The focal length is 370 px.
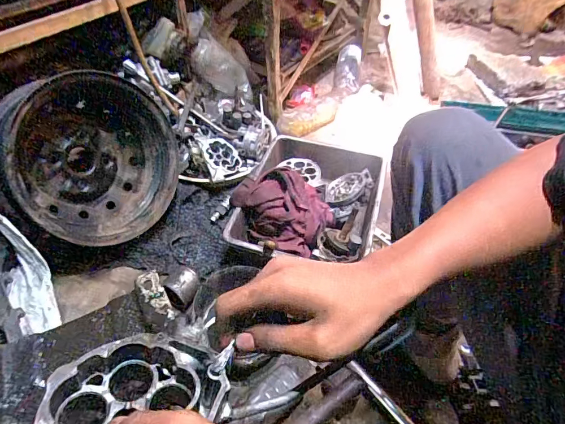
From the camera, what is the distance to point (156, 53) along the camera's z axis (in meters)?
1.01

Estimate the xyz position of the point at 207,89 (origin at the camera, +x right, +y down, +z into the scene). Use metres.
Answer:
(-0.229, -0.372, 1.120)

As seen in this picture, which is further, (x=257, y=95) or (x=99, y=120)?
(x=257, y=95)

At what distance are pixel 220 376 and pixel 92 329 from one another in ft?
0.55

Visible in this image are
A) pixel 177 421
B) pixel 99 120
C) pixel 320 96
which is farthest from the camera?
pixel 320 96

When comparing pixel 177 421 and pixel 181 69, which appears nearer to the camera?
pixel 177 421

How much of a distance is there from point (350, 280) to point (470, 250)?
11.4 centimetres

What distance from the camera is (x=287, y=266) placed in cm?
26.8

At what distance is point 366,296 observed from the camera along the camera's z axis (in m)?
0.27

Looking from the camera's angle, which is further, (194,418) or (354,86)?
(354,86)

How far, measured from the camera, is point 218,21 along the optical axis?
1.04 meters

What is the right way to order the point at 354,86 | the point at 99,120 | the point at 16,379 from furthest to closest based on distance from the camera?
the point at 354,86, the point at 99,120, the point at 16,379

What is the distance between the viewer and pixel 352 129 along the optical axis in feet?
5.78

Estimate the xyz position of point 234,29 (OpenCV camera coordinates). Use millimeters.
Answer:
(-137, -523, 1056)

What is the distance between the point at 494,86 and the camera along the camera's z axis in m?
1.32

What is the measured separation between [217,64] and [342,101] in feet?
2.07

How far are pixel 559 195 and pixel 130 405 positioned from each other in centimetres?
37.9

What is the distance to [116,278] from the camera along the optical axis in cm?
82.7

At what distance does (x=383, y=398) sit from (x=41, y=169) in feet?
2.72

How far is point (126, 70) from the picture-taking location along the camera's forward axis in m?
0.95

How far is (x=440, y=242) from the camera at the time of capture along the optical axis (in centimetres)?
31.0

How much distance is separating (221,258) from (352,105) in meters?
1.04

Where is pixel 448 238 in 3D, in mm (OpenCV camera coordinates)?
(140, 22, 312)
